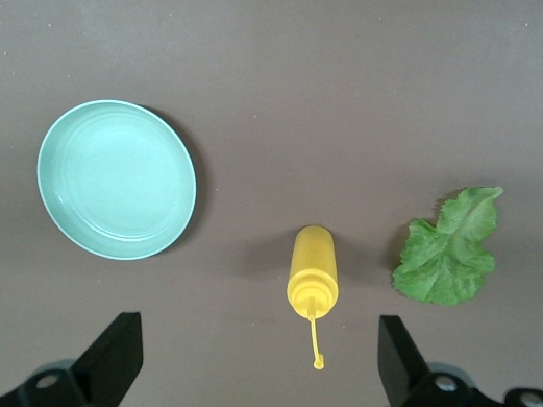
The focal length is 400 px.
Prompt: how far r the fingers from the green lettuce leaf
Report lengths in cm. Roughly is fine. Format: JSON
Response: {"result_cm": 38}

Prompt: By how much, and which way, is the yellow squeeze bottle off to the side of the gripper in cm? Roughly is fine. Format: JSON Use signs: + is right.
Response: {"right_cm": 3}

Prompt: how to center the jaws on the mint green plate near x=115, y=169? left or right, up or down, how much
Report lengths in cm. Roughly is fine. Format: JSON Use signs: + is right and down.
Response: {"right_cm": -20, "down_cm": -3}

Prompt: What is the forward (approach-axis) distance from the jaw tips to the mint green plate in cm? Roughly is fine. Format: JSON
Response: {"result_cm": 35}

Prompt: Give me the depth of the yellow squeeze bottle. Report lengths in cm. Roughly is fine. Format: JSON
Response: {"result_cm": 32}

